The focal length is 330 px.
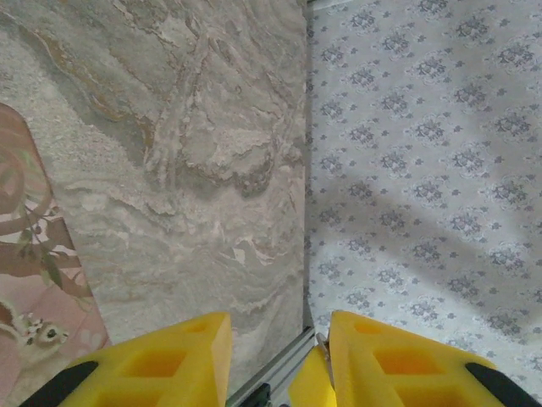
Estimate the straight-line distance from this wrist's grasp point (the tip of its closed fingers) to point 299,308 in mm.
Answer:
608

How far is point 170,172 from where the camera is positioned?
0.361 meters

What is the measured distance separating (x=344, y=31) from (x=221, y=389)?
2.475 feet

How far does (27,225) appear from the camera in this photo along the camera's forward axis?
0.166m

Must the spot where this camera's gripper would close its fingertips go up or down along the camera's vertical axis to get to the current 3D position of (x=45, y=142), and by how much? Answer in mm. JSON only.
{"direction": "up", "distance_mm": 81}

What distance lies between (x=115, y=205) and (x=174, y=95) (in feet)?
0.451

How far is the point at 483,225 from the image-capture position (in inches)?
23.17

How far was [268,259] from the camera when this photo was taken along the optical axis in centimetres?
55.6

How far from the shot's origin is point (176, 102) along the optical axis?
0.365 m

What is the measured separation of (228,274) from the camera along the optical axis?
45.8 centimetres

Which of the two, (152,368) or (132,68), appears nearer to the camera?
(152,368)

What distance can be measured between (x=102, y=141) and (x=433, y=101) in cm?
57.3

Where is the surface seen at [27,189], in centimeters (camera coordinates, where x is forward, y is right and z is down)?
(16.6, -12.5, -0.7)

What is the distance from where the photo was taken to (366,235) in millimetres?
691

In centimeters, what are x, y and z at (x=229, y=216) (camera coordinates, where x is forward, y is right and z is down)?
(45.8, -6.2, 1.7)

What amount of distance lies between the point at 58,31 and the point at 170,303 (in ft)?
0.895

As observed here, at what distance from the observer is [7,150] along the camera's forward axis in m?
0.157

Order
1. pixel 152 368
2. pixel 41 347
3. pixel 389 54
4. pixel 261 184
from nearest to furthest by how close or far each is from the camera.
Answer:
pixel 152 368 < pixel 41 347 < pixel 261 184 < pixel 389 54

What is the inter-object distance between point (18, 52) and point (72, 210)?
0.120 metres

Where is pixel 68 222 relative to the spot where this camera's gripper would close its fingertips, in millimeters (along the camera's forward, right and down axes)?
(173, -169, -20)

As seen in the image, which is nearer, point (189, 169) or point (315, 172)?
point (189, 169)

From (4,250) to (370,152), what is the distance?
62.8cm

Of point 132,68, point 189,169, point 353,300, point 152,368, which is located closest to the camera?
point 152,368

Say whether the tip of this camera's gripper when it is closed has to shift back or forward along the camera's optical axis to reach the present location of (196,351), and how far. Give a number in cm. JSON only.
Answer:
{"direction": "back", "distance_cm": 2.6}

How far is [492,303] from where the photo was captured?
587mm

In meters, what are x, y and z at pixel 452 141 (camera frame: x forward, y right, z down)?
(0.607, 0.326, -0.115)

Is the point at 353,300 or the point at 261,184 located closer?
the point at 261,184
